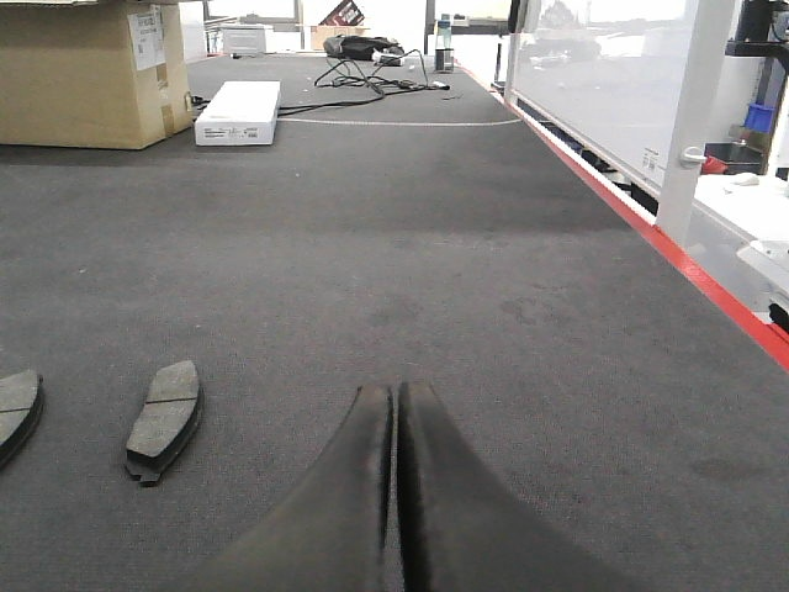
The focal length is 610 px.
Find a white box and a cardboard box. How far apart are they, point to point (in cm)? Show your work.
White box: at (239, 117), depth ~ 117.1 cm
Cardboard box: at (91, 74), depth ~ 105.9 cm
Difference in the image plane ~ 22.9 cm
Depth difference = 117.1 - 105.9 = 11.2 cm
Straight-line distance = sqrt(difference in the image plane**2 + depth difference**2) = sqrt(22.9**2 + 11.2**2) = 25.5 cm
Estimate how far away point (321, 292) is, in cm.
58.3
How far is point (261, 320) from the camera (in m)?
0.532
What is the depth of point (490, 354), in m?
0.485
